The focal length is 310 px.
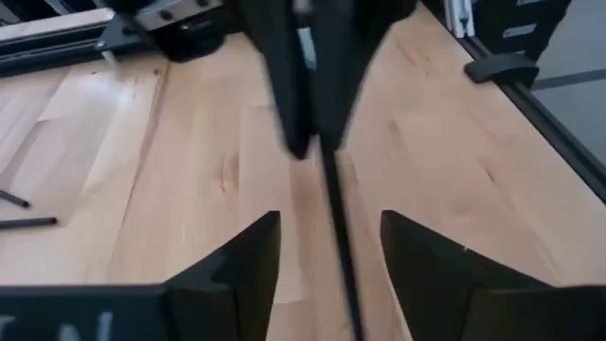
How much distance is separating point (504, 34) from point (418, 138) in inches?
12.66

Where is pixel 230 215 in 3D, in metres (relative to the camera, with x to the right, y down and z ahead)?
(-0.055, 0.031, 0.227)

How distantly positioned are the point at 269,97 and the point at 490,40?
356mm

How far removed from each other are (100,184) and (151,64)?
0.187 m

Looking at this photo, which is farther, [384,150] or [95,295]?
[384,150]

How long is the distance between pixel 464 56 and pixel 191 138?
0.285 metres

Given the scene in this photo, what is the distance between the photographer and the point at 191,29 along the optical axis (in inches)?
6.12

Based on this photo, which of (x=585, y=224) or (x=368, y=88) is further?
(x=368, y=88)

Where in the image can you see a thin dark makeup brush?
(336,227)

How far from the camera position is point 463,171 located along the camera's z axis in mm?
226

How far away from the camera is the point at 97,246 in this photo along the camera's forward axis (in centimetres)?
22.4

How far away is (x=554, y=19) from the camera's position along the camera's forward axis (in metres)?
0.429

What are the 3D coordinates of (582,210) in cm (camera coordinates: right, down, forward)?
(17.9, 2.4, 19.6)

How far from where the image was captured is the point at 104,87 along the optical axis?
36.1 centimetres

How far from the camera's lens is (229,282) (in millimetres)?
60

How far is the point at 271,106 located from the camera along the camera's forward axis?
0.984 feet

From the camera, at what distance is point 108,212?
9.57 inches

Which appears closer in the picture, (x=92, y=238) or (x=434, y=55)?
(x=92, y=238)
